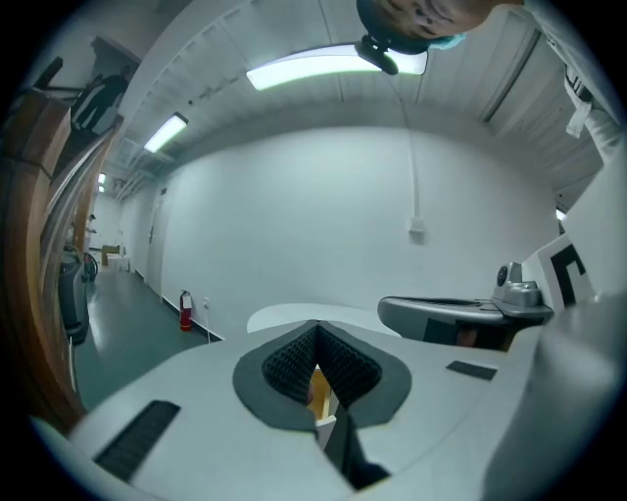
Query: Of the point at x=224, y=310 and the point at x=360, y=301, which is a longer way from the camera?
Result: point at x=224, y=310
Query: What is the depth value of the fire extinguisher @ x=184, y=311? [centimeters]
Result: 120
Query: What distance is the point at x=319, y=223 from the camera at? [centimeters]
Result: 104
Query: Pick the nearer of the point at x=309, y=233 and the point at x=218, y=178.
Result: point at x=309, y=233
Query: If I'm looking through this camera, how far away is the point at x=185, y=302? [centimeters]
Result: 121
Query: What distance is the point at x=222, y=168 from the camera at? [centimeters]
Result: 138
